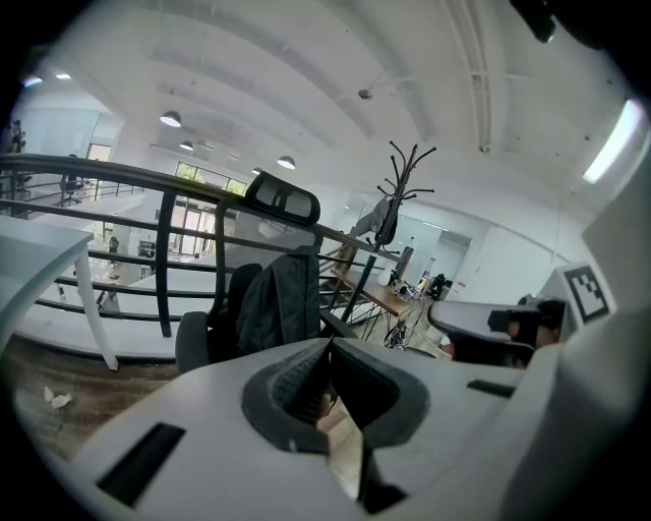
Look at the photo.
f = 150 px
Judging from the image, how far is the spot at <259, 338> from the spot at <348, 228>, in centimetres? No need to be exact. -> 493
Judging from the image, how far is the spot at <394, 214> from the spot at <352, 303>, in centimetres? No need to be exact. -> 61
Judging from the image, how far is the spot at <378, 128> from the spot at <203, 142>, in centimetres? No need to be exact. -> 522
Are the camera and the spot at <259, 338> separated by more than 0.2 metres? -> Yes.
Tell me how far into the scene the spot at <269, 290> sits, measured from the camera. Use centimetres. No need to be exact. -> 36
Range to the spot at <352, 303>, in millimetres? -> 963
